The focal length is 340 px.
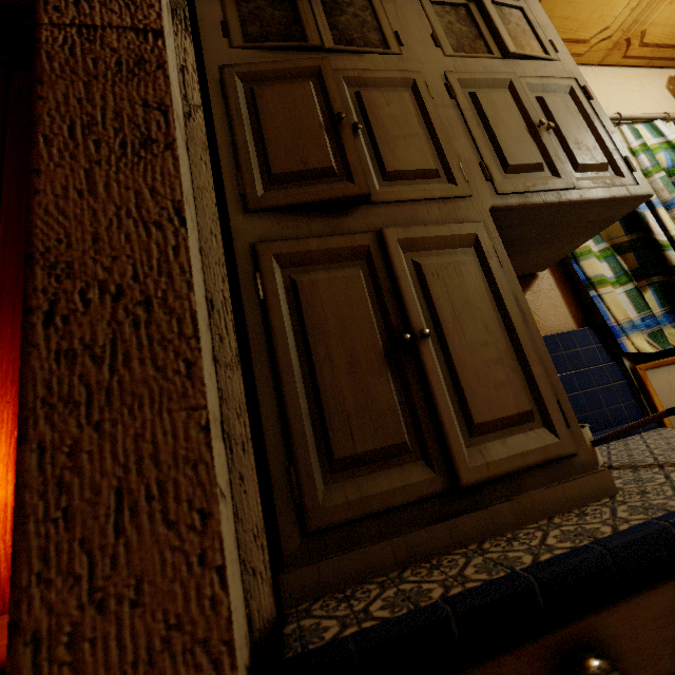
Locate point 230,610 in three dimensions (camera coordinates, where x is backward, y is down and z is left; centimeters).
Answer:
(-40, 32, 13)

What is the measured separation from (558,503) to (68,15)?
53.3 inches

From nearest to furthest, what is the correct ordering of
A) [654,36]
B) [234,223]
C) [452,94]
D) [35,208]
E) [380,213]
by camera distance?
[35,208]
[234,223]
[380,213]
[452,94]
[654,36]

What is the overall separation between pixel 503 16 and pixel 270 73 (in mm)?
970

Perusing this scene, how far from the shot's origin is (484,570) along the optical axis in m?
0.51

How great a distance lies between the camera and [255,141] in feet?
2.81

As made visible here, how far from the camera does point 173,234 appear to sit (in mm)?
541

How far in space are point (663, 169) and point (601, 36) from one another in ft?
2.95

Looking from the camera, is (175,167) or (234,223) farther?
(234,223)

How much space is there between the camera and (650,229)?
1.55 meters

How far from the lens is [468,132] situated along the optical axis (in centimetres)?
101

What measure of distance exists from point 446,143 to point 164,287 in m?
0.87

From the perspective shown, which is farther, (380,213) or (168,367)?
(380,213)

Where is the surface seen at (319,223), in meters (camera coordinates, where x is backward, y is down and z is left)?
(-0.81, -0.27, 0.04)

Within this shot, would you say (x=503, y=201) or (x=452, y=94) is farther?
(x=452, y=94)

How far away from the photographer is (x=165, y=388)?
1.52ft

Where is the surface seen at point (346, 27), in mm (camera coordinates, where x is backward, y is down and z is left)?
(-1073, -984, -29)

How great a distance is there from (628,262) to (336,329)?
1.68 meters

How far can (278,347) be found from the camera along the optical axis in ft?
2.24

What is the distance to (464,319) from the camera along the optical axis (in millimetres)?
769

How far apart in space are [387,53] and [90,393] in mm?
1239

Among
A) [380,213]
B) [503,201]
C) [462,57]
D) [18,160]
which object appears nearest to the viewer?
[380,213]

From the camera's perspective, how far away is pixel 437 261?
0.81 metres
